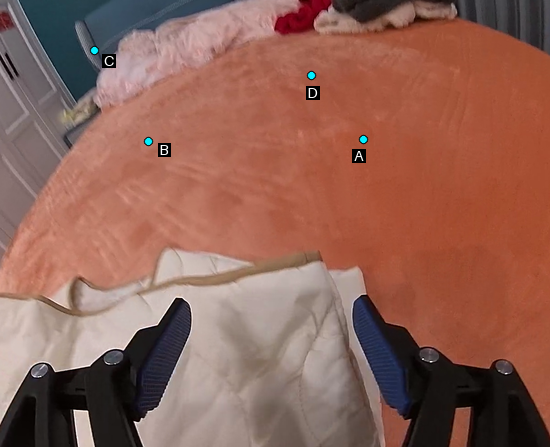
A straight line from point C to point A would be 73 inches long.
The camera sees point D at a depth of 22 inches.
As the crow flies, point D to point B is 16 inches.
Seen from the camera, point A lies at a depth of 14 inches.
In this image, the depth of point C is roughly 50 inches.
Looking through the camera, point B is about 24 inches away.
